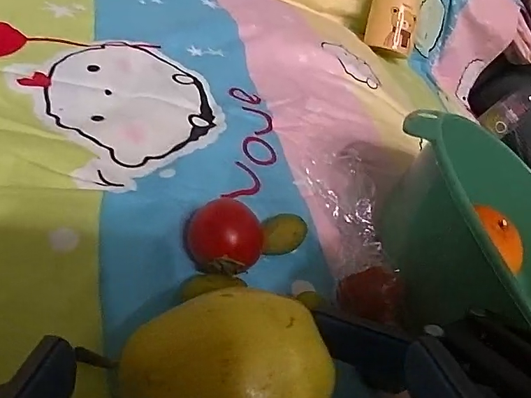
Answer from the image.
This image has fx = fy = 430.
Question: Could you work out the distance between the yellow fruit at (x=235, y=369) and the green bowl at (x=452, y=271) (cm)?
Answer: 12.1 centimeters

